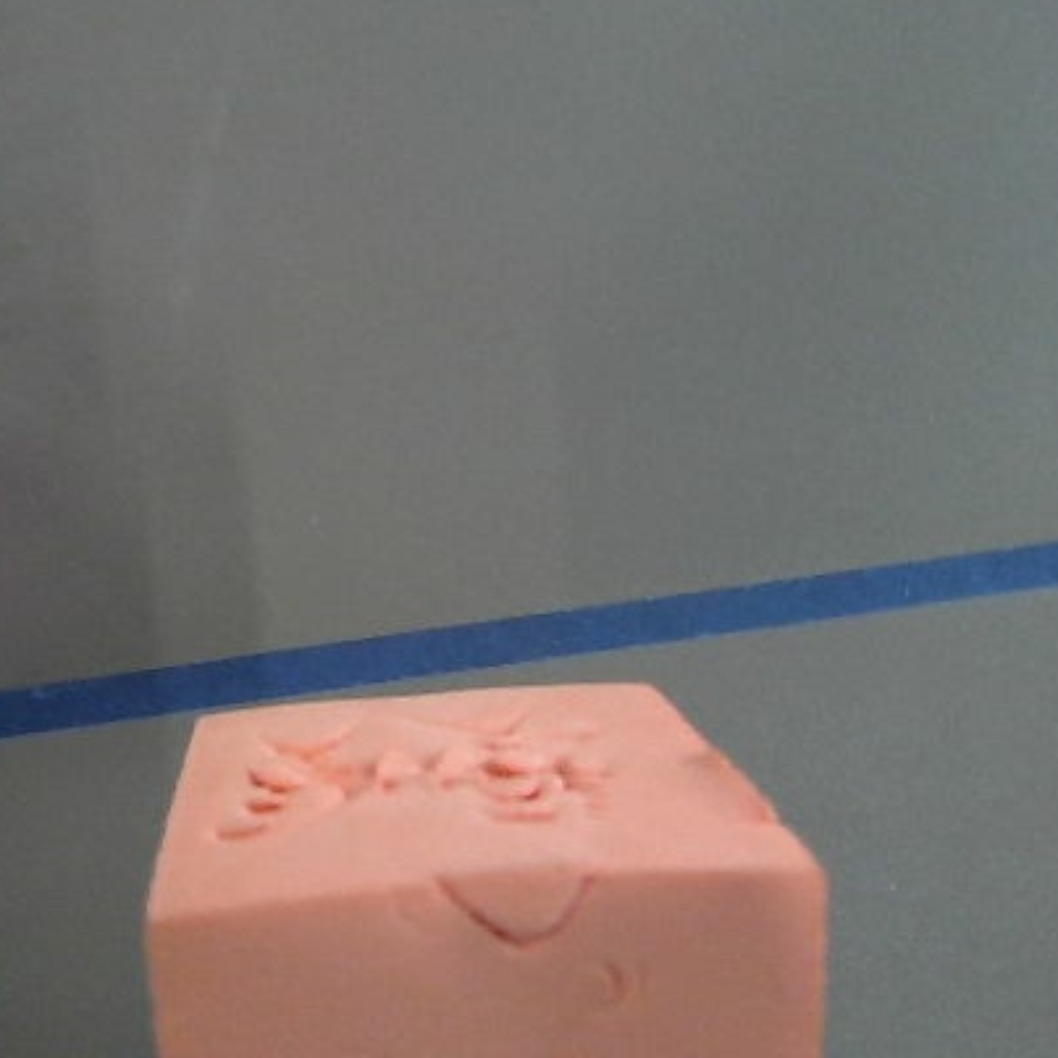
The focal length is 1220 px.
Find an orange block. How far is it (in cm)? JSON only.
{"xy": [531, 872], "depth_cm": 11.4}
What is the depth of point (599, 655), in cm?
26.3
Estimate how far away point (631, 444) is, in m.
0.265
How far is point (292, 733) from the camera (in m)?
0.148
